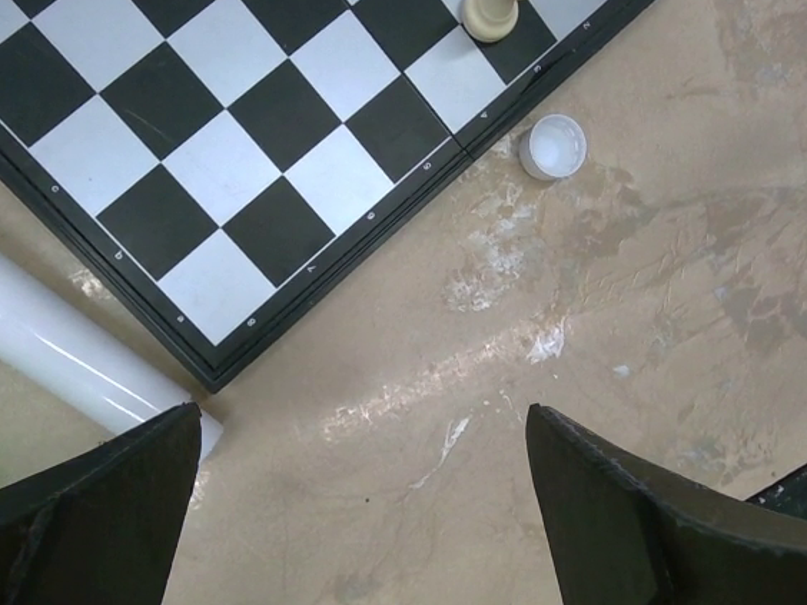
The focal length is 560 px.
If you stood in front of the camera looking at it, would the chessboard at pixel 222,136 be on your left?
no

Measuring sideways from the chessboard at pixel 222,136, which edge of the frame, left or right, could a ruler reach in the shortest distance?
left

